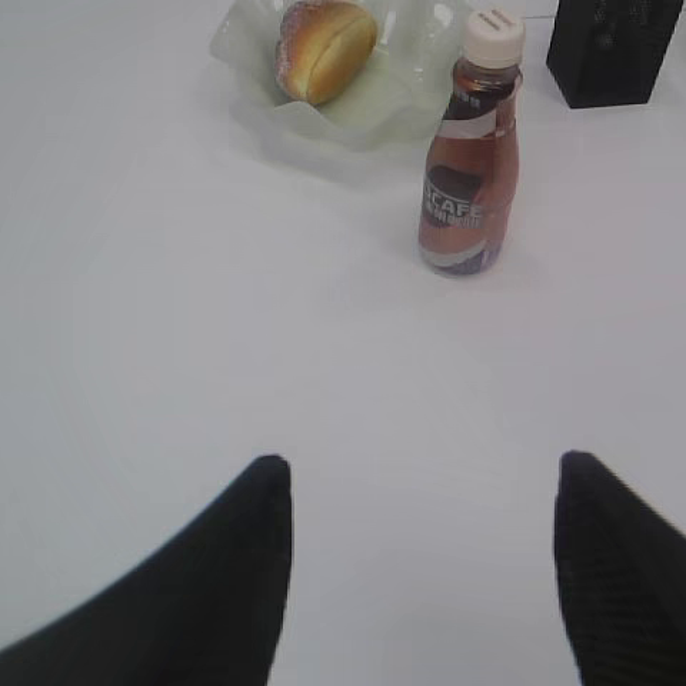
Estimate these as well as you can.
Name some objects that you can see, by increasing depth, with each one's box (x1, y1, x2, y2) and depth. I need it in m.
- brown coffee bottle: [419, 9, 525, 276]; 0.380 m
- bread roll: [276, 0, 377, 104]; 0.476 m
- black box: [547, 0, 683, 109]; 0.530 m

